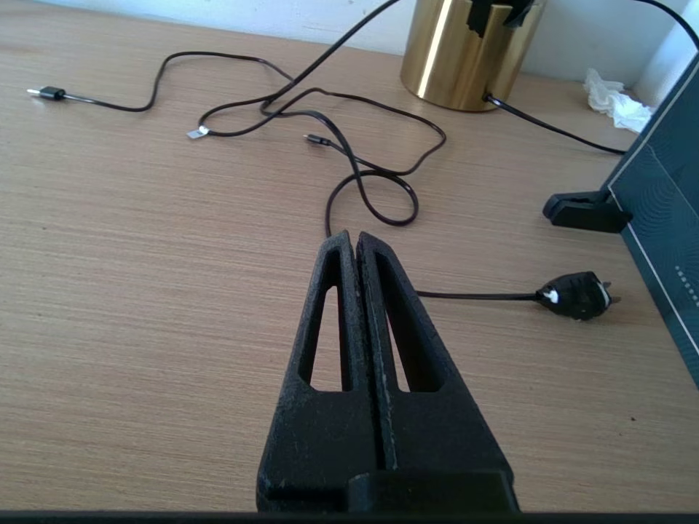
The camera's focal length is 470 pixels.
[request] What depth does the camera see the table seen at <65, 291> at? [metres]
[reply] The photo places the table seen at <65, 291> at a depth of 0.279 metres.
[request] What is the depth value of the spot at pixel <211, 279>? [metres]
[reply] The z-distance from the camera to the spot at pixel <211, 279> is 0.302 metres.
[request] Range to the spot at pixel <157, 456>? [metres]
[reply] The camera sees the spot at pixel <157, 456> at a depth of 0.225 metres.
